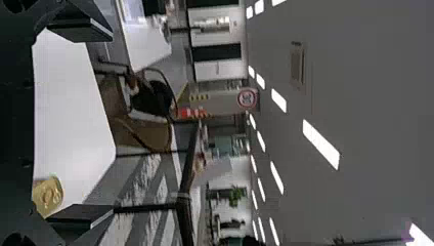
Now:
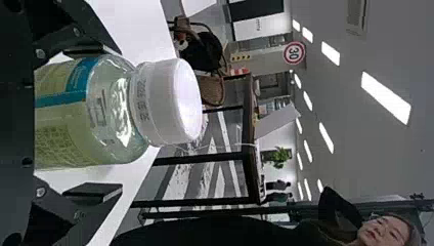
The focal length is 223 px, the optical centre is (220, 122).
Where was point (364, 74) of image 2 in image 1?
[304, 121]
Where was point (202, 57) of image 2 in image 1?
[152, 104]
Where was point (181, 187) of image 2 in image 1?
[122, 232]
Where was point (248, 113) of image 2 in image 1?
[189, 163]
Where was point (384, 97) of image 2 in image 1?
[321, 144]
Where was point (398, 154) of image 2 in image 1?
[334, 196]
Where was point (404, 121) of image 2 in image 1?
[335, 166]
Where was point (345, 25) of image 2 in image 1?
[289, 79]
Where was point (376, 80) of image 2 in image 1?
[313, 127]
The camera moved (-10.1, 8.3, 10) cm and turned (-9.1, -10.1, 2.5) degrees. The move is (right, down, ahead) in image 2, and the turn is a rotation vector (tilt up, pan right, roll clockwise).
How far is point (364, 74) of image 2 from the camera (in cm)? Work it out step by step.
In image 1: (304, 121)
Lens distortion: small
With the camera's turn undone = (304, 121) rotated by (9.1, 10.1, -2.5) degrees = (354, 78)
Parallax in x = 354 - 364 = -10 px
Pixels from centre = 354 - 220 = 134 px
Depth = (focal length * move right - pixels from centre * move ahead) / parallax = (223 * (-10.1) - 134 * 10) / (-10) = (-2252.3 - 1340) / (-10) = -3592.3 / (-10) = 359.2 cm
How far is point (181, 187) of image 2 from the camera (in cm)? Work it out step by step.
In image 1: (122, 232)
Lens distortion: small
With the camera's turn undone = (122, 232) rotated by (9.1, 10.1, -2.5) degrees = (174, 189)
Parallax in x = 174 - 181 = -7 px, too small to triangulate
Depth by eye: about 242.1 cm
